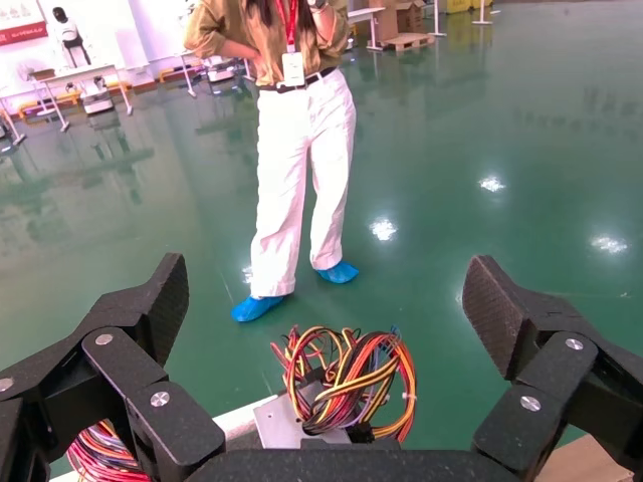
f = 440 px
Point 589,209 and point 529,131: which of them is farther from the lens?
Farther: point 529,131
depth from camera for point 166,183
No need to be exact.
It's 11 ft away.
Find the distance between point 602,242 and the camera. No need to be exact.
7 ft.
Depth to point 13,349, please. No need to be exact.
Close to 7 ft.
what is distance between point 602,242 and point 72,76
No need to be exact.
Just about 24 ft.
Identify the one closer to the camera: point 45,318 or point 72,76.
Pretty sure it's point 45,318.
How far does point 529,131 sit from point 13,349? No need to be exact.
roughly 11 ft
